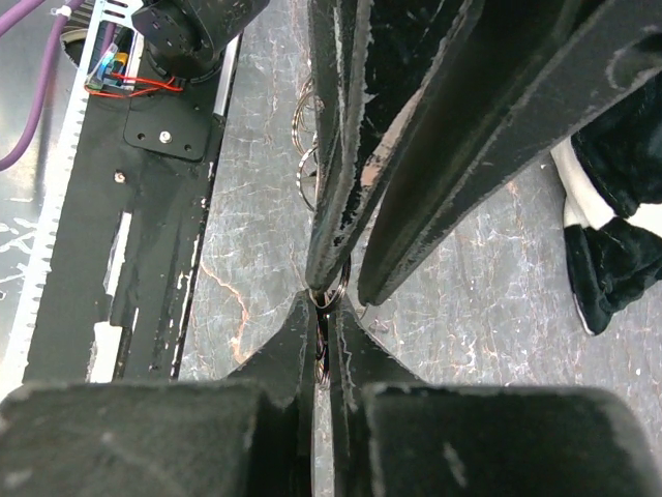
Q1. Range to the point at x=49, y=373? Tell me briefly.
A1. Maybe 355 mm.

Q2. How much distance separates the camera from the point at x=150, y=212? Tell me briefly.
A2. Around 392 mm.

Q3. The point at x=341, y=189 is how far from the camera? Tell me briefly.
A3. That's 92 mm.

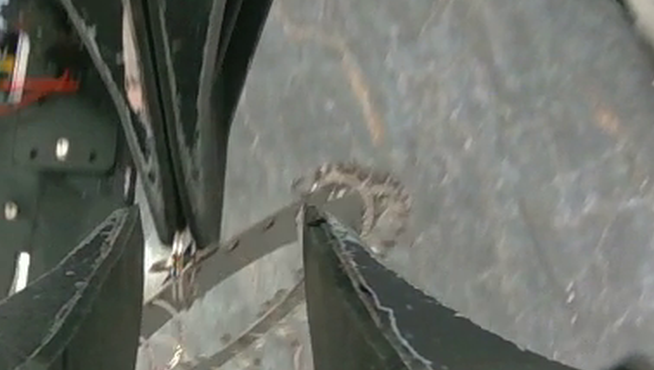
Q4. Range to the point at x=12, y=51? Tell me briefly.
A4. Maybe 503 mm.

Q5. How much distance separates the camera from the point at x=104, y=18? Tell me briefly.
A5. Around 135 mm.

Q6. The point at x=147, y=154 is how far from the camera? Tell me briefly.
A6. That's 154 mm.

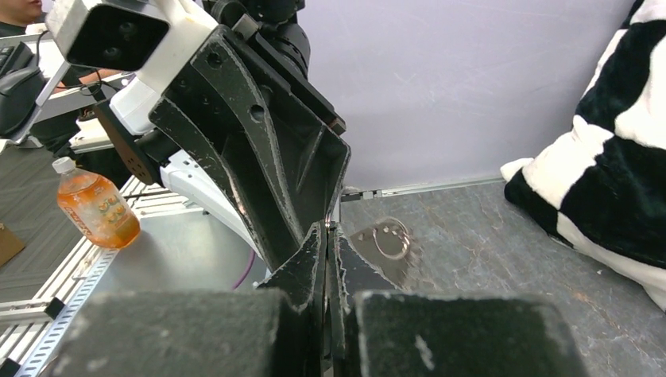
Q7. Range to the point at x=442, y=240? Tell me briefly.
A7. Maybe 585 mm.

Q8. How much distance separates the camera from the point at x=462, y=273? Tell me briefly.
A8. Around 527 mm.

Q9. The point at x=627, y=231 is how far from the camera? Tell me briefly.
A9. That's 413 mm.

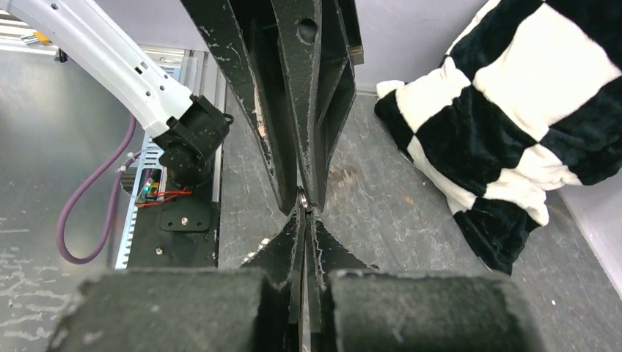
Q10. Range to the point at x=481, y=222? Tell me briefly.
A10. Maybe 545 mm.

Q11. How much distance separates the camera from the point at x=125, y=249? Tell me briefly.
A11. Around 429 mm.

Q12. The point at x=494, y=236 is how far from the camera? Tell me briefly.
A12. That's 544 mm.

